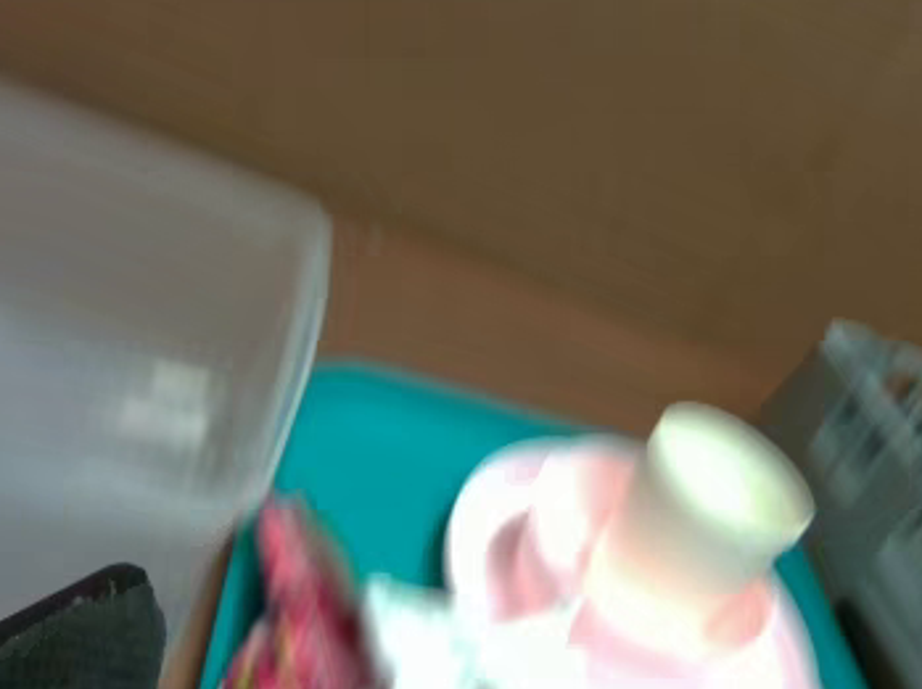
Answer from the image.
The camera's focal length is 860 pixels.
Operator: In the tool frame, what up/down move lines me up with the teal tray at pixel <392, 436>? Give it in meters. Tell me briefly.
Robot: It's 0.17 meters down.
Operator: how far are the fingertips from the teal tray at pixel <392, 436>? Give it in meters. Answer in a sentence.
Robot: The teal tray at pixel <392, 436> lies roughly 0.35 meters from the fingertips.
